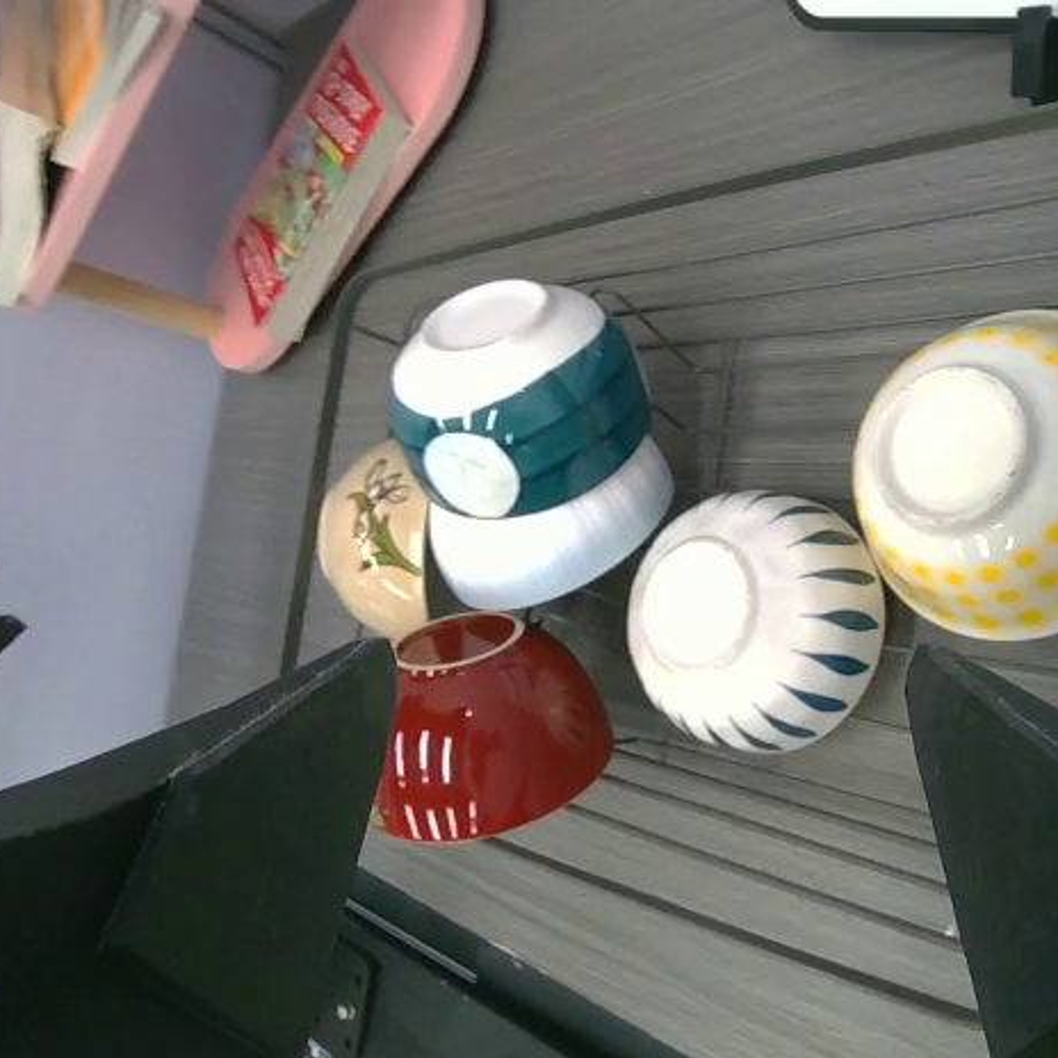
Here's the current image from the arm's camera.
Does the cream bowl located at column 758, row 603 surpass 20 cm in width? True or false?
false
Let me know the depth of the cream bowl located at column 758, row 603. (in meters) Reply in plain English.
The estimated depth of the cream bowl located at column 758, row 603 from the camera is 0.334 m.
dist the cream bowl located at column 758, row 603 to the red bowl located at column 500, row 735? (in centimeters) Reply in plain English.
Taking depth into account, the cream bowl located at column 758, row 603 and the red bowl located at column 500, row 735 are 11.5 cm apart.
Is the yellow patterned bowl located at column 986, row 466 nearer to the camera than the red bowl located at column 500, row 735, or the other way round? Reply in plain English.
Depth-wise, of the red bowl located at column 500, row 735 and the yellow patterned bowl located at column 986, row 466, the nearer is the yellow patterned bowl.
